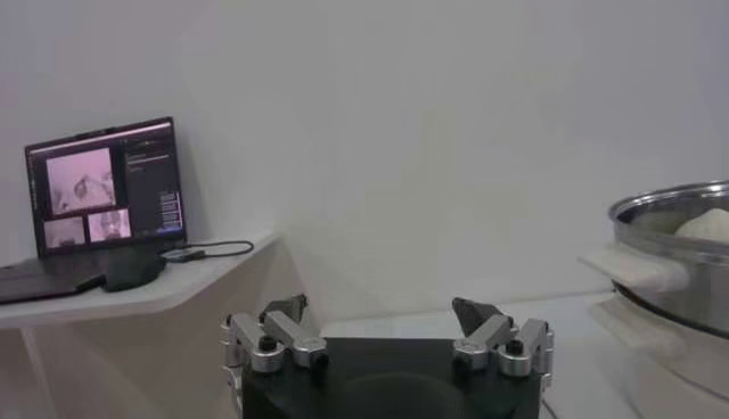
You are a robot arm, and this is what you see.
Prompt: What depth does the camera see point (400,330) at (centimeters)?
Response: About 68.9 centimeters from the camera.

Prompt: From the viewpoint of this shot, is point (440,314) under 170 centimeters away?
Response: yep

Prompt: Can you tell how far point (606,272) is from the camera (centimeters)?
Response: Point (606,272) sits about 32.4 centimeters away.

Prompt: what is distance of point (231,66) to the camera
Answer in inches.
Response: Roughly 29.1 inches from the viewpoint.

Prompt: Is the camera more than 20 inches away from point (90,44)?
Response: yep

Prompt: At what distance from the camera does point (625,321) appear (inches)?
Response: Approximately 13.4 inches.

